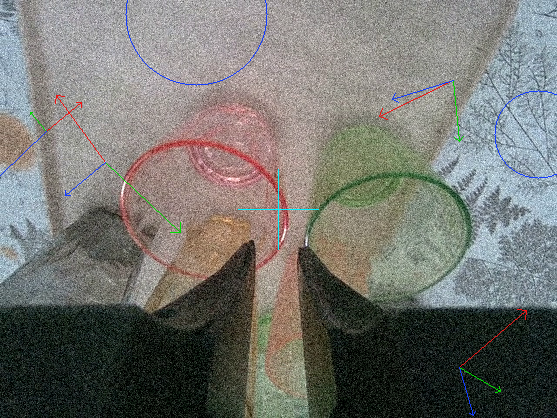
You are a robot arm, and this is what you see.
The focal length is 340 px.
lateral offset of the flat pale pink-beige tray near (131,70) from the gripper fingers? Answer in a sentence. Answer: The left/right gap between the gripper fingers and the flat pale pink-beige tray near (131,70) measures 95 millimeters to the left.
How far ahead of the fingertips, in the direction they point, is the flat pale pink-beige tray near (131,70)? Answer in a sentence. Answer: Moving straight along its axis, the tool tip reaches the level of the flat pale pink-beige tray near (131,70) after 127 millimeters.
